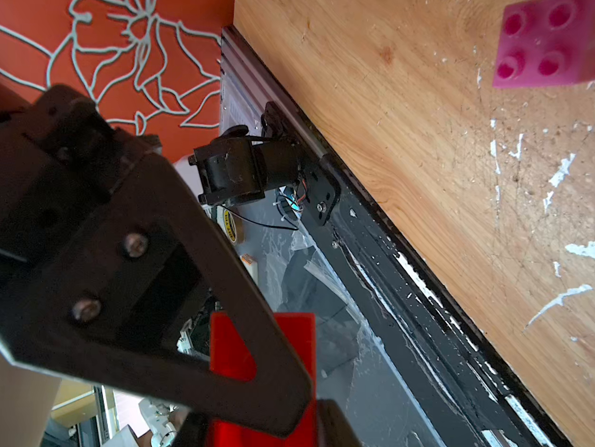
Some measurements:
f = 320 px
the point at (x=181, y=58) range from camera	61 cm
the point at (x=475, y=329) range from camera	30 cm
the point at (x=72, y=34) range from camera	49 cm
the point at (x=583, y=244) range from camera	22 cm
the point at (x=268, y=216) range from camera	62 cm
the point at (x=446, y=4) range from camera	26 cm
